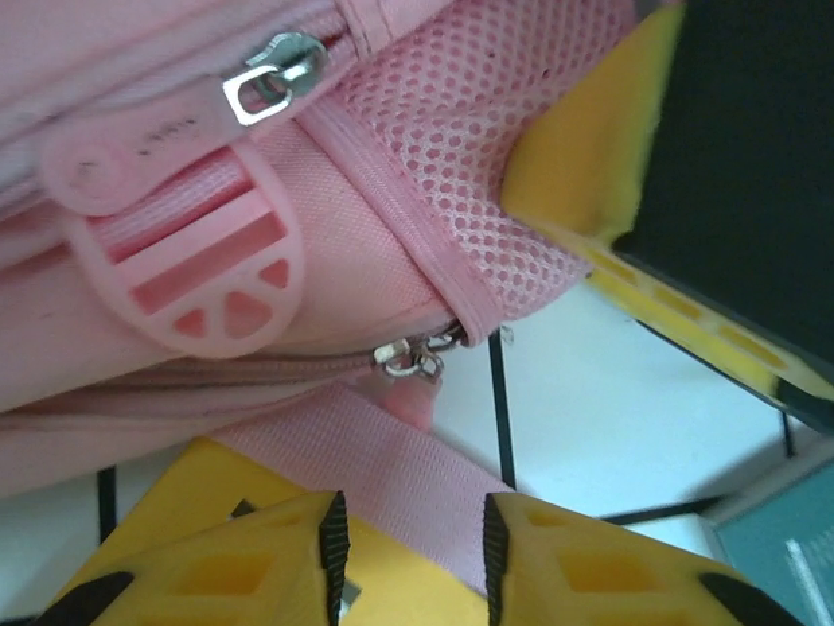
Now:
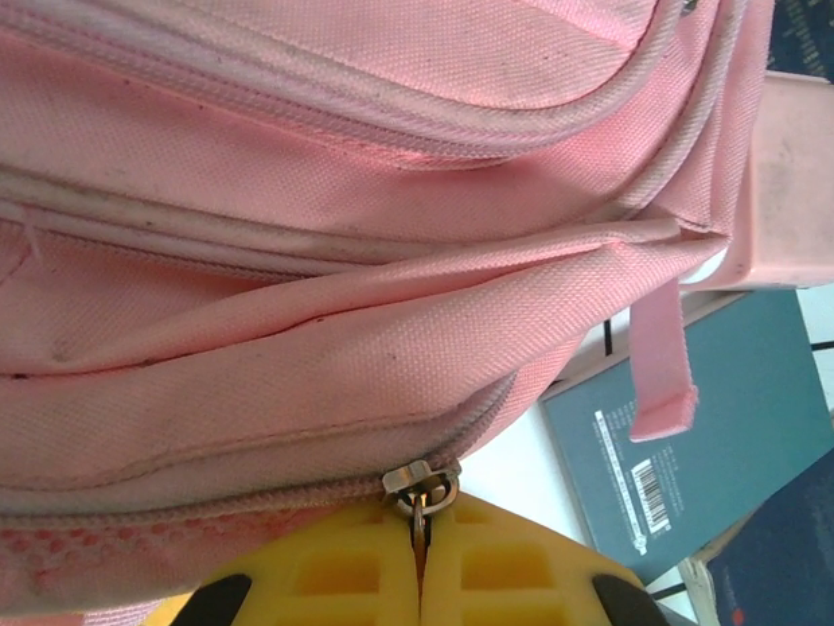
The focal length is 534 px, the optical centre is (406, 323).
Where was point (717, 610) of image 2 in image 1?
out of view
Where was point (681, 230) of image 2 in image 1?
out of view
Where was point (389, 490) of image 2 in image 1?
on the gripper
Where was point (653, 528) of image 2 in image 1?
out of view
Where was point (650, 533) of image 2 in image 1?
out of view
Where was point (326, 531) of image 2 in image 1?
on the gripper
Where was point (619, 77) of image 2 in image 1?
out of view
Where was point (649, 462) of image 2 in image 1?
out of view
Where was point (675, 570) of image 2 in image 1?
out of view
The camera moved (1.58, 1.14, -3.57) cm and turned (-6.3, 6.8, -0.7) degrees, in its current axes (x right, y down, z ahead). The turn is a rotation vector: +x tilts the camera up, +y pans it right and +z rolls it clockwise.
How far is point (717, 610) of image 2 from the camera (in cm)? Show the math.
Match in image 1: out of view, so can't triangulate
Estimated depth ≈ 23.4 cm
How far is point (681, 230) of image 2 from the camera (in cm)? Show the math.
Match in image 1: out of view, so can't triangulate
Estimated depth ≈ 12.0 cm
